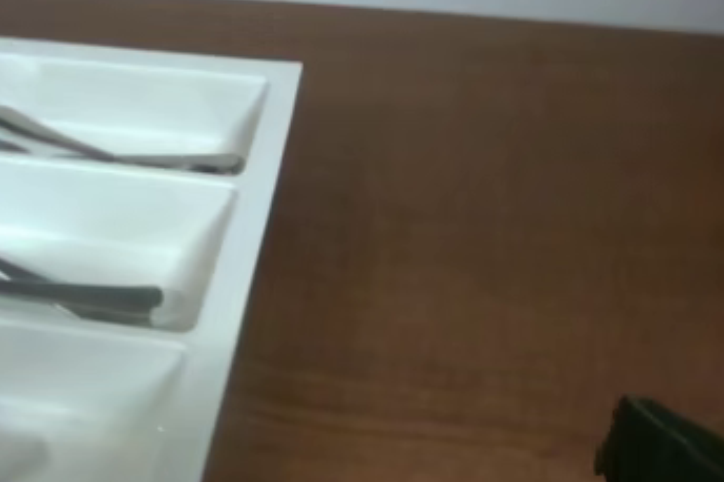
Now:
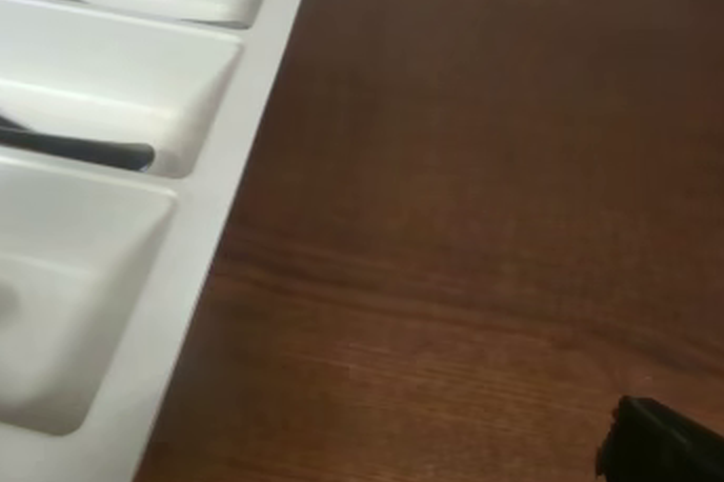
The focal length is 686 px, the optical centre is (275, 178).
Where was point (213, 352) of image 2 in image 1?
out of view
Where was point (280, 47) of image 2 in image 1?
[269, 190]
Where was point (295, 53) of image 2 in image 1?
[286, 180]
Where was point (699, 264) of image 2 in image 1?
[670, 362]
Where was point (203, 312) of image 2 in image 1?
[214, 448]
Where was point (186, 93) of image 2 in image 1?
[188, 234]
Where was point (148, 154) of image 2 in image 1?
[157, 295]
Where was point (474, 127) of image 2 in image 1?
[454, 240]
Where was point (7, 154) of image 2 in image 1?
[32, 321]
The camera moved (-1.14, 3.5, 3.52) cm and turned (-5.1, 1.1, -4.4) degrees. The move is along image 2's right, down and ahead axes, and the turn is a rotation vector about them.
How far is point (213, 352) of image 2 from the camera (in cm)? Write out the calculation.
Match in image 1: out of view, so can't triangulate
Depth by eye ~ 25.4 cm
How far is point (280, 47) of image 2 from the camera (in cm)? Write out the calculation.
Match in image 1: (269, 190)
Lens distortion: small
Without the rotation = (269, 190) rotated by (5.1, -1.1, 4.4) degrees = (257, 128)
Shift in y = 128 - 47 = 81 px
Pixels from centre = 128 - 178 = -50 px
Depth = (focal length * move down - pixels from centre * move ahead) / shift = (686 * 3.5 - (-50) * 3.52) / 81 = (2401 - (-176)) / 81 = 2577 / 81 = 31.8 cm
